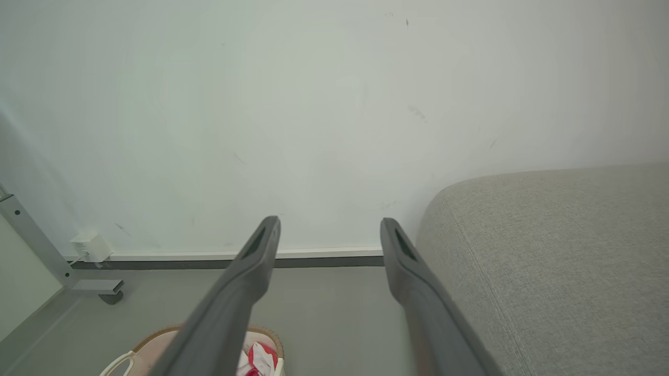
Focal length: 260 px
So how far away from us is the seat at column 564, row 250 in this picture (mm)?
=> ~265 mm
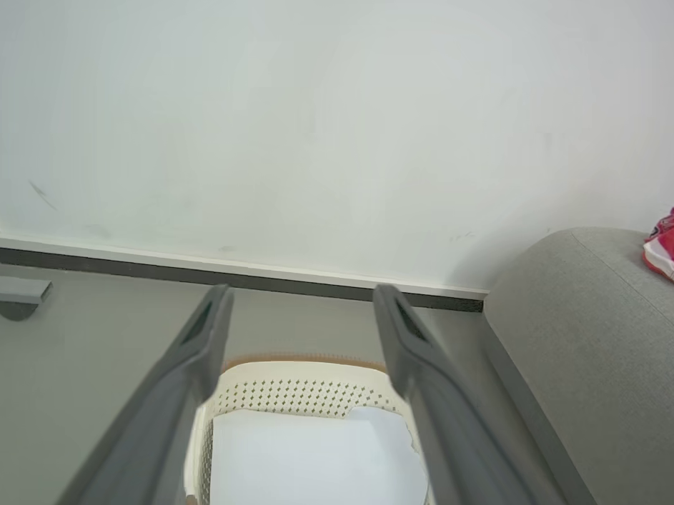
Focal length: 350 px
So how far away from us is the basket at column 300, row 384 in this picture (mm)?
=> ~507 mm
